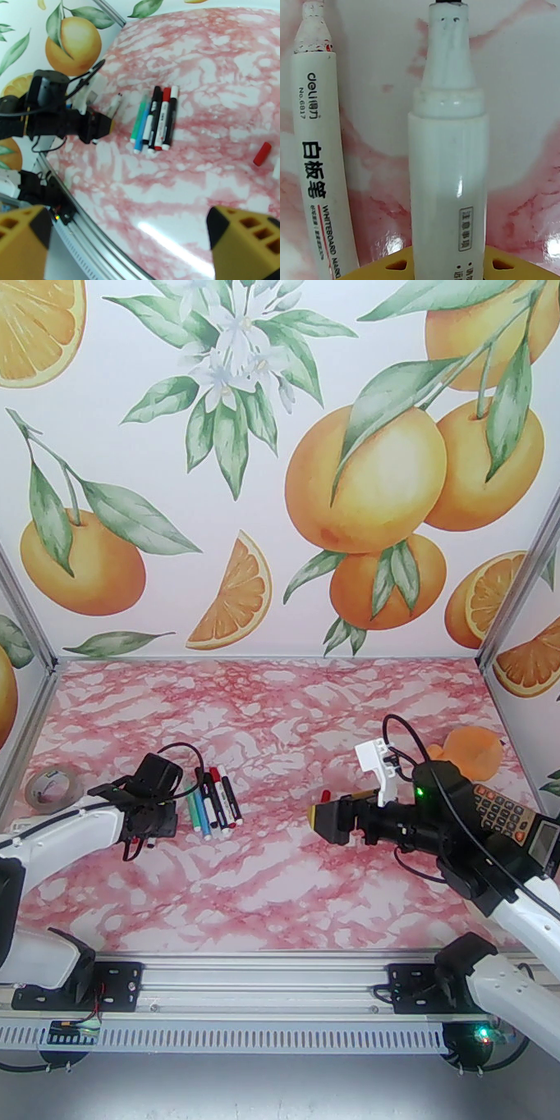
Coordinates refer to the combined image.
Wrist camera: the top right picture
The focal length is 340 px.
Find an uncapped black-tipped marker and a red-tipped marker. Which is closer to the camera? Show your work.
Uncapped black-tipped marker: at (447, 135), depth ~ 5.4 cm
Red-tipped marker: at (317, 116), depth ~ 9.8 cm
Depths: 5.4 < 9.8
Closer to the camera: uncapped black-tipped marker
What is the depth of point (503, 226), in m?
0.11
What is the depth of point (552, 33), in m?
0.10
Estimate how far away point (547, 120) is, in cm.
10.7
